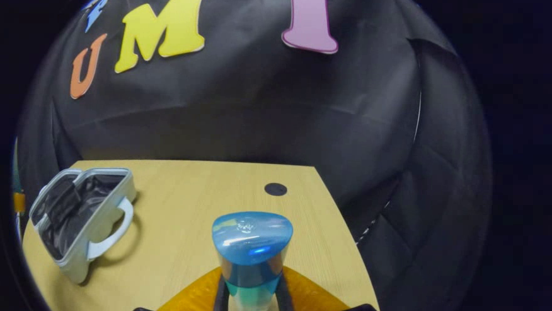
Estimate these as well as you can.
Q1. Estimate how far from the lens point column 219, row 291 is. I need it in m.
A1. 0.088

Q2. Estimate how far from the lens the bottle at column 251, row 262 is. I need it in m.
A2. 0.078

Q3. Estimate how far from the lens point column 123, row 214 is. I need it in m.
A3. 0.324

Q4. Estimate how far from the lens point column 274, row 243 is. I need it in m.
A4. 0.084

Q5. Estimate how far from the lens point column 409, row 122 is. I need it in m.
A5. 0.673

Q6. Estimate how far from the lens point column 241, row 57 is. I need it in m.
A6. 0.544

